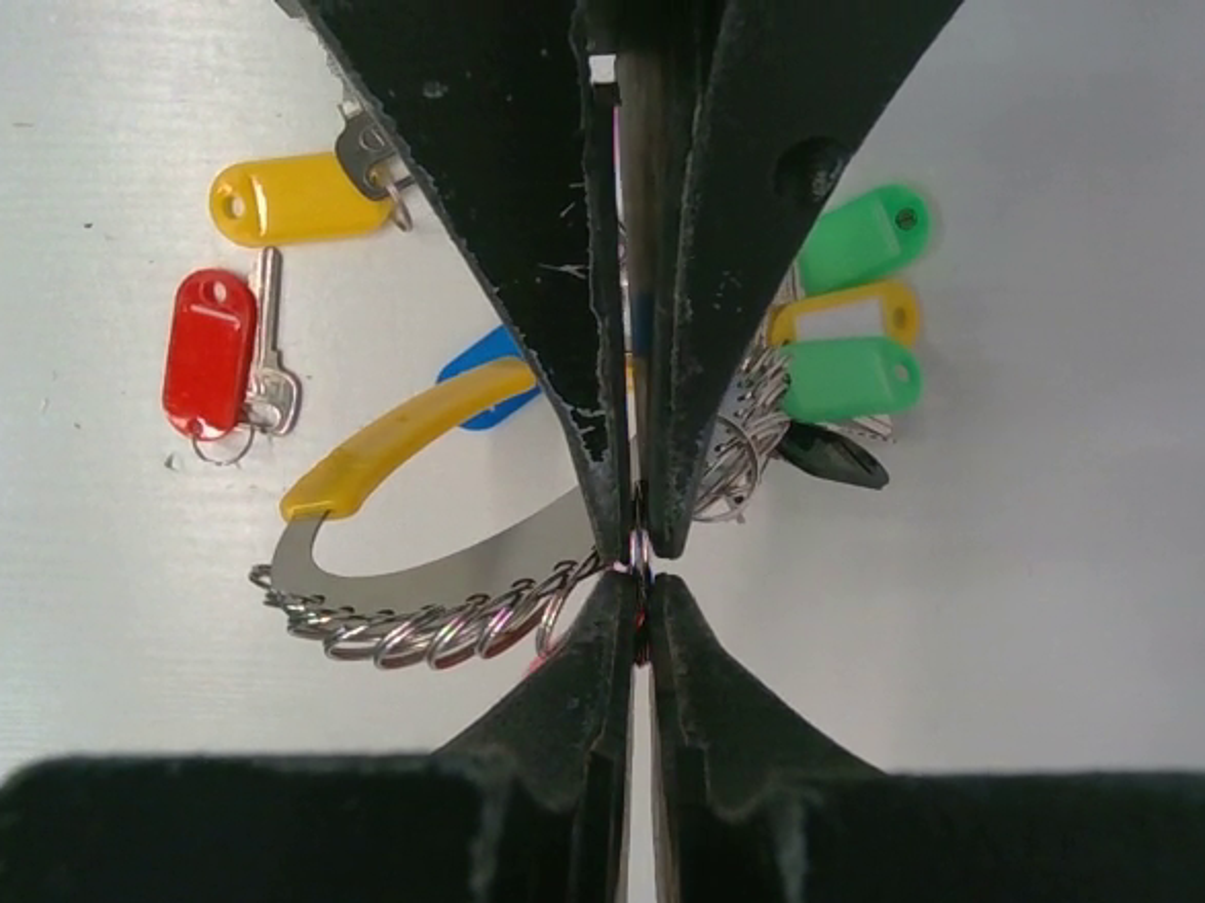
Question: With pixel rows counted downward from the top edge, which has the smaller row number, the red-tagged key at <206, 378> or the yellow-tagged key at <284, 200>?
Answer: The yellow-tagged key

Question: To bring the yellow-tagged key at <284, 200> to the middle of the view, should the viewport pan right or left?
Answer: Left

